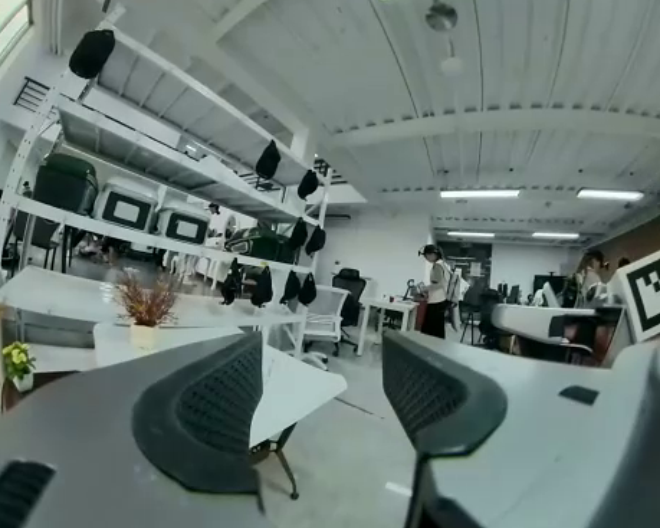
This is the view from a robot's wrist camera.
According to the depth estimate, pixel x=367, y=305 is 9.4 ft from the camera.
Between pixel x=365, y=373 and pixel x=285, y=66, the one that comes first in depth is pixel x=285, y=66.
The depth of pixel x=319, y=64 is 5.0 ft.
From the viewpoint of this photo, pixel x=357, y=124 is 7.9 ft away.
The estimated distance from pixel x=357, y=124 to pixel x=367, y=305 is 7.8 ft.
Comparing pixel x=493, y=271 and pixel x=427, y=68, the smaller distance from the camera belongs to pixel x=427, y=68.
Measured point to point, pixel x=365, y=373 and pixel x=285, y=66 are 10.9 ft apart.
